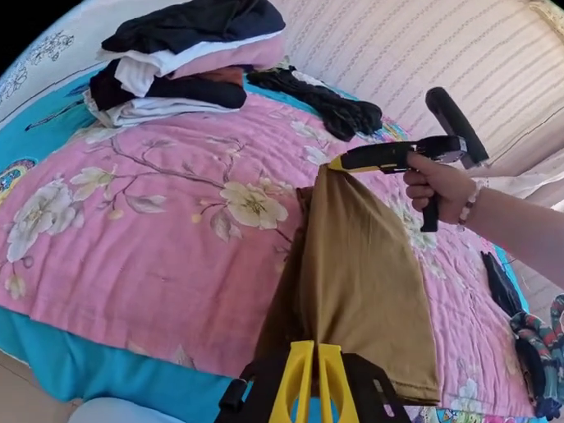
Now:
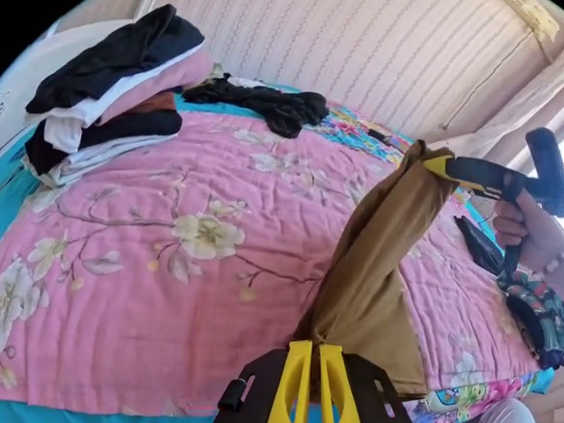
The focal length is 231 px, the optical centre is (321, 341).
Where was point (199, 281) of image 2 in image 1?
[237, 243]
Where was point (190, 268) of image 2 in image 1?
[231, 229]
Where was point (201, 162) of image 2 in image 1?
[258, 139]
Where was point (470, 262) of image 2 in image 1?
[489, 297]
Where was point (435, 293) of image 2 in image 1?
[452, 316]
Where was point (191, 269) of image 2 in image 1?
[232, 231]
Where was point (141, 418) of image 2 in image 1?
[146, 359]
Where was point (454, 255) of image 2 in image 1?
[475, 286]
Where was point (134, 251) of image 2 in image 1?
[179, 200]
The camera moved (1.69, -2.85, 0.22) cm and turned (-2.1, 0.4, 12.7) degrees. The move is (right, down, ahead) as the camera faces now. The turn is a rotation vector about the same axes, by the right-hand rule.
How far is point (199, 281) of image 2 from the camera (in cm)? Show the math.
Same point in image 1: (237, 243)
Lens distortion: too large to triangulate
Depth ≈ 23.4 cm
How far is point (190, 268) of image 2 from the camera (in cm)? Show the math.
Same point in image 1: (231, 229)
Lens distortion: too large to triangulate
Depth ≈ 23.4 cm
